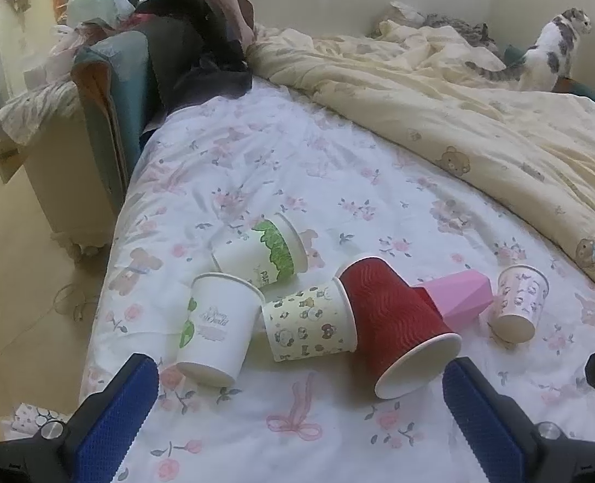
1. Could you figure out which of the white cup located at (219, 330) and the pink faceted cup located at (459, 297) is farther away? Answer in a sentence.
Depth comparison of the white cup located at (219, 330) and the pink faceted cup located at (459, 297): the farther is the pink faceted cup.
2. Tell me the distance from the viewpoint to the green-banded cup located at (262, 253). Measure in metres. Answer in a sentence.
The green-banded cup located at (262, 253) is at a depth of 0.319 m.
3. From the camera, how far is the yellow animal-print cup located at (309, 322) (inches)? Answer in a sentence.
The yellow animal-print cup located at (309, 322) appears at a camera distance of 10.4 in.
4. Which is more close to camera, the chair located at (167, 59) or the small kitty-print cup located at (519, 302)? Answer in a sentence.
Of the chair located at (167, 59) and the small kitty-print cup located at (519, 302), the camera is closer to the small kitty-print cup.
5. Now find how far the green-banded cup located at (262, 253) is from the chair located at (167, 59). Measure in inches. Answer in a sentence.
The green-banded cup located at (262, 253) lies at a distance from the chair located at (167, 59) of about 21.7 in.
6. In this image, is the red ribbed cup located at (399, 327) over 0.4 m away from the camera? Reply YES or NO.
NO
